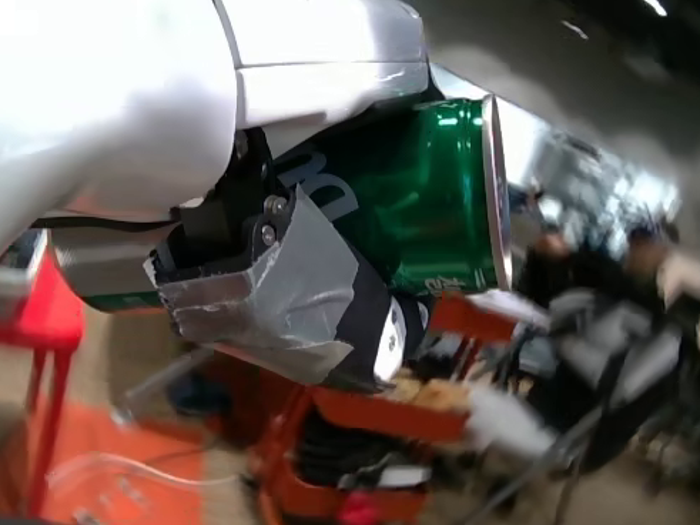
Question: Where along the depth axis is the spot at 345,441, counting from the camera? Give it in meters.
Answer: 1.38 m.

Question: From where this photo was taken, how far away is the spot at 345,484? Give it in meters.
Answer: 1.38 m.

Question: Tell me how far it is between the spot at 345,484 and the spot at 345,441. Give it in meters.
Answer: 0.11 m.

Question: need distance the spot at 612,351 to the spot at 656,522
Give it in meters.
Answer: 1.16 m.

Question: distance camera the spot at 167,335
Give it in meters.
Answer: 2.43 m.

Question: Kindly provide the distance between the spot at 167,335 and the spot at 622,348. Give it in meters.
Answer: 1.77 m.

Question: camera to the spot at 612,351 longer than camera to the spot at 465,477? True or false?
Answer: False.

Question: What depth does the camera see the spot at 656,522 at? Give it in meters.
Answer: 2.32 m.

